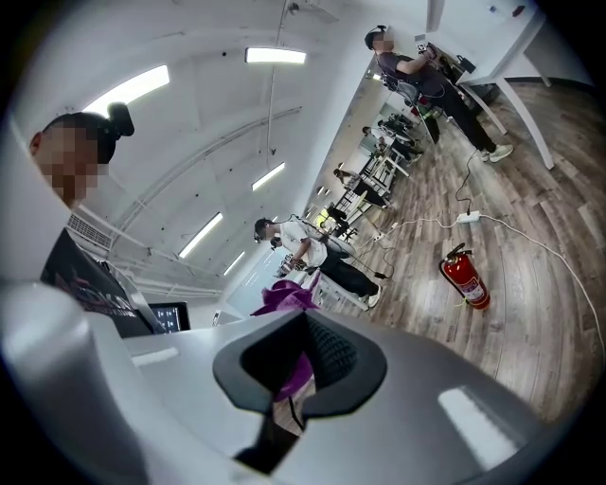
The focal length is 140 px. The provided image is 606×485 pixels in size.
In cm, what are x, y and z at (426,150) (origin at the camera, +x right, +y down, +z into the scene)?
(296.5, -219.7, 257.2)

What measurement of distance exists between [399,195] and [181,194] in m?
4.627

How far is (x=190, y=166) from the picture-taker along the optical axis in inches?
75.16

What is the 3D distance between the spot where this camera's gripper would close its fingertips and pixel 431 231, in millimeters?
1767

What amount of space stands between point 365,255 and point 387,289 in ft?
4.018

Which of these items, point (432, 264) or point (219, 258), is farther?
point (219, 258)

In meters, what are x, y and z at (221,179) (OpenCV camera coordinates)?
(-2.118, -1.465, 3.078)

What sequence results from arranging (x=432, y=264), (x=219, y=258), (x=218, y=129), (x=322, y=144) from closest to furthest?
(x=432, y=264) < (x=218, y=129) < (x=322, y=144) < (x=219, y=258)

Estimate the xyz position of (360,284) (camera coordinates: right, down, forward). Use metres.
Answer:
(0.554, 0.477, 1.393)

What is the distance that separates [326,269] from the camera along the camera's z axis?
136.8cm

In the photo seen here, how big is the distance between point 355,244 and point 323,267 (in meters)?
2.376

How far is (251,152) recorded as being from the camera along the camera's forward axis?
3.264m

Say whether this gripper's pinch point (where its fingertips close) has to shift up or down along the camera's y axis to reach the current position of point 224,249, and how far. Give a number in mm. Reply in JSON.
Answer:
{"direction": "down", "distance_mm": 399}

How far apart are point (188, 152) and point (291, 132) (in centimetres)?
308.3

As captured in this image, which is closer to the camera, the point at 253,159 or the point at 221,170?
the point at 221,170

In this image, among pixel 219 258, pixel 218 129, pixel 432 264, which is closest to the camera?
pixel 432 264

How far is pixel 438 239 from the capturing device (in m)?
1.088

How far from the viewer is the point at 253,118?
2.366m

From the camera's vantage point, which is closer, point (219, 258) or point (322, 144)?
point (322, 144)

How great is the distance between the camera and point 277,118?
9.514ft

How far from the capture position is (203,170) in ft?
7.933

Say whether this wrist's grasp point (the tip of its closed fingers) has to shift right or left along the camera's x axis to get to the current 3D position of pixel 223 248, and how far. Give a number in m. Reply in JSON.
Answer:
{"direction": "left", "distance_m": 3.415}

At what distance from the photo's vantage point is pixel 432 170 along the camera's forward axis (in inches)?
73.60

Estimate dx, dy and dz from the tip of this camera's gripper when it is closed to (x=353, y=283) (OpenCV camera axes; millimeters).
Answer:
(487, 409, 1284)

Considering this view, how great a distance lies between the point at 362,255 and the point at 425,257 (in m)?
1.559

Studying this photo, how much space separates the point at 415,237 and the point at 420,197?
87.4 centimetres

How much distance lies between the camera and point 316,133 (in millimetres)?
3637
